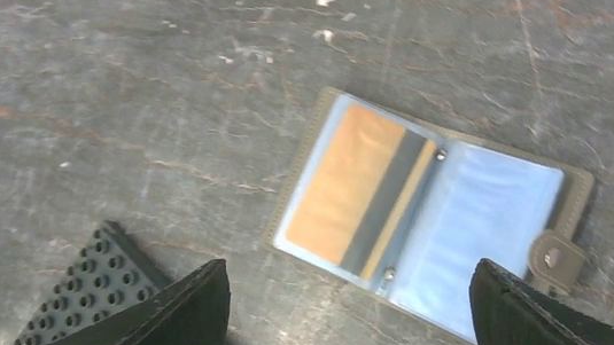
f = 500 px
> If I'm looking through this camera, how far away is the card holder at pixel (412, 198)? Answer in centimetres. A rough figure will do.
27cm
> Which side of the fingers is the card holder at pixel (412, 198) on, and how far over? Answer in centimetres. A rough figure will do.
Right by 3cm
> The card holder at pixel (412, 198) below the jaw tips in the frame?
No
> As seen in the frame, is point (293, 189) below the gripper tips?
No
